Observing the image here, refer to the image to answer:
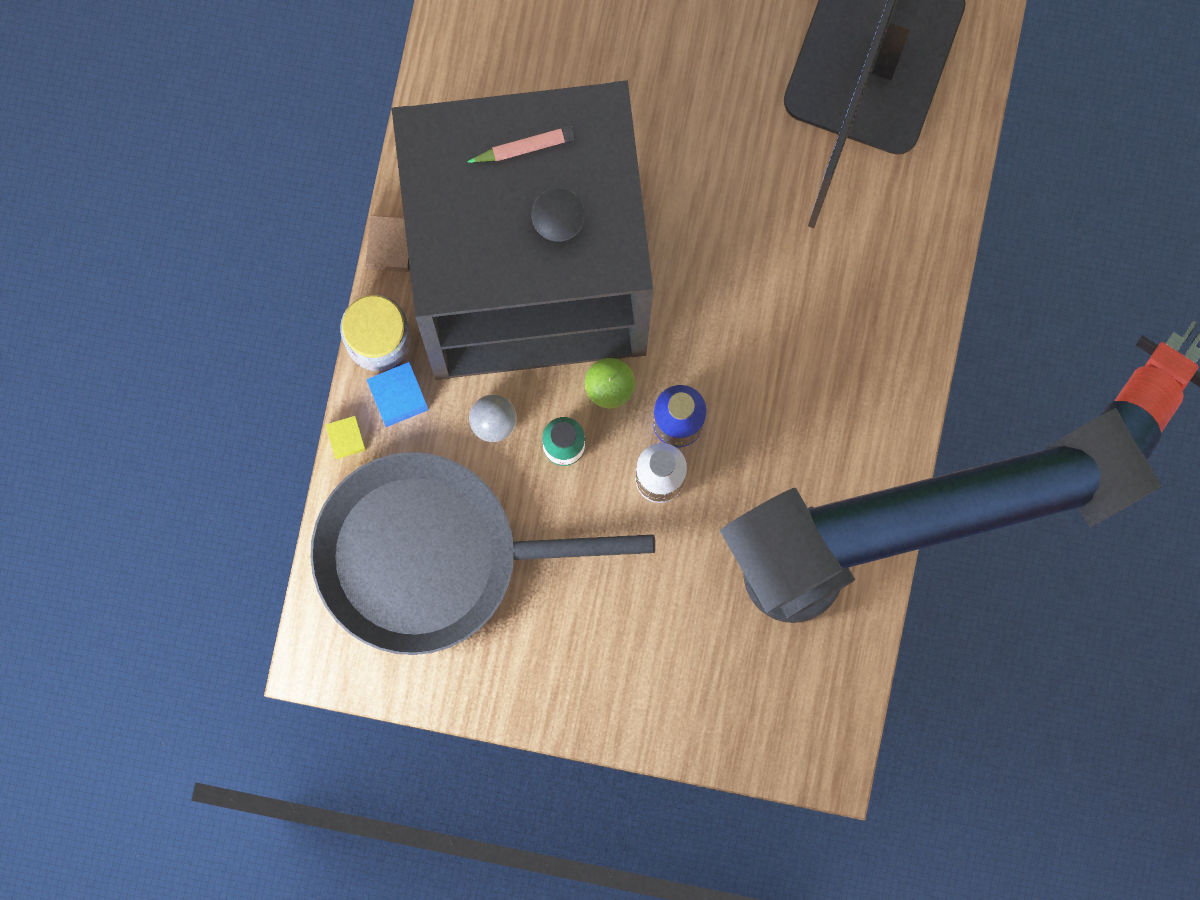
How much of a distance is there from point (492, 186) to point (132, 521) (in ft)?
4.49

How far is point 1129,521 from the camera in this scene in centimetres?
514.6

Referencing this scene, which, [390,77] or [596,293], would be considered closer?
[596,293]

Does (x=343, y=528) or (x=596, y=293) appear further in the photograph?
(x=343, y=528)

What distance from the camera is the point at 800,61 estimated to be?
446.4 cm

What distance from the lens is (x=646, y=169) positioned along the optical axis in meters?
4.46

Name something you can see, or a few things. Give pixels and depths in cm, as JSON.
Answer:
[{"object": "box", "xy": [387, 244], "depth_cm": 441.8}, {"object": "ball", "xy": [492, 418], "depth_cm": 436.7}]

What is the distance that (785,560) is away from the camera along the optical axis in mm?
3749

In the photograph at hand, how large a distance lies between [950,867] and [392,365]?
3.956 feet

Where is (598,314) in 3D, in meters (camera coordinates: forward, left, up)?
(4.173, 0.002, 0.153)

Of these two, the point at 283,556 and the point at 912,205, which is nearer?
the point at 912,205

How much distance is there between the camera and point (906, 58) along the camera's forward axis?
446.4 centimetres

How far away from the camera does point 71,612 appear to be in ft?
16.83

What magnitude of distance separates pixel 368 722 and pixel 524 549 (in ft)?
2.72

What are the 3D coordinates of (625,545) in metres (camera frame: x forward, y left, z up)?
(4.337, -0.030, -0.112)

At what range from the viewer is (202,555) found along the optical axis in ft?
16.86

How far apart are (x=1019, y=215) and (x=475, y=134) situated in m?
1.44

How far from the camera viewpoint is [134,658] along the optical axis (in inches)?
201.64
